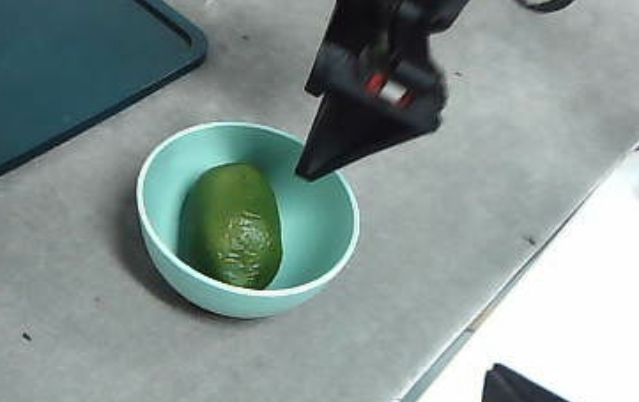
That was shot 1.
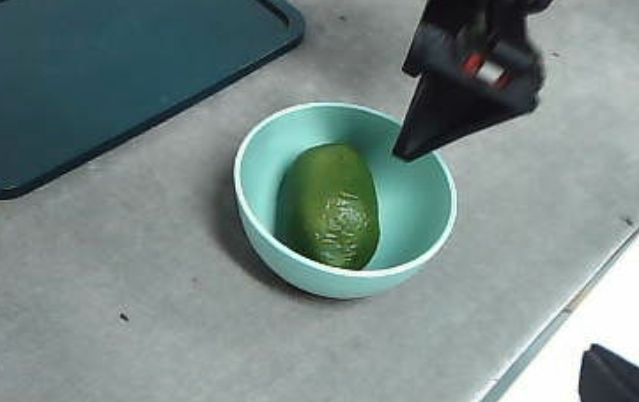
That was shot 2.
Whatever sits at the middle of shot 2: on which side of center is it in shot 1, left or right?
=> Left
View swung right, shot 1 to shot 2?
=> No
